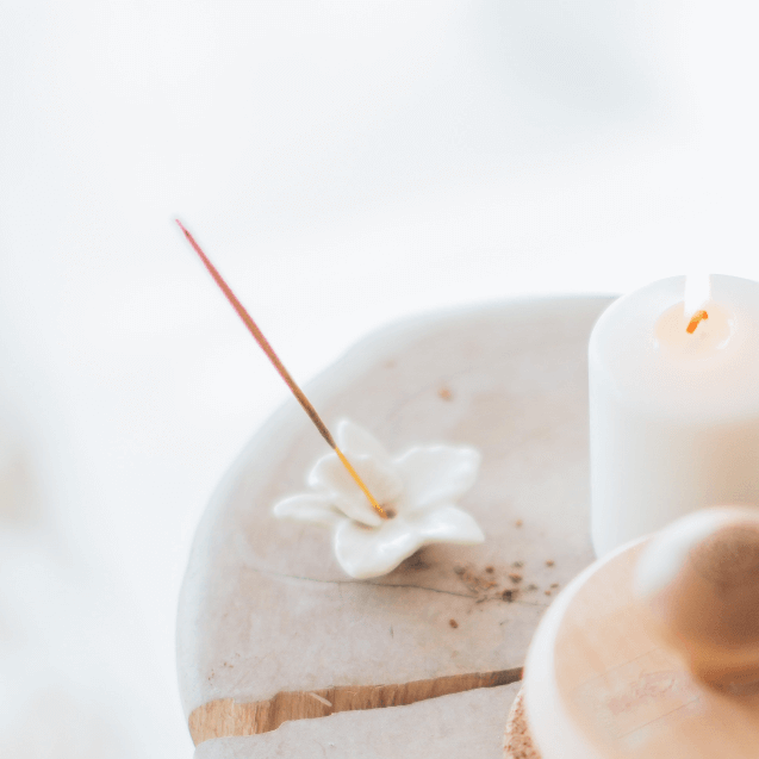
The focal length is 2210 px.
The incense stick at pixel <280, 368> and the brush head at pixel <713, 727>: which one is nearer to the camera?
The brush head sits closer.
How far is the wooden brush knob handle at pixel <733, 595> from where the picture was taken?
51.7 cm from the camera.
Could you work out the distance between the white flower-shaped holder at pixel <394, 490> and the incense stick at pixel <280, 368>?
It comes to 6.8 cm.
How wide does the white flower-shaped holder at pixel <394, 490> measure?
Around 5.8 cm, I'd say.
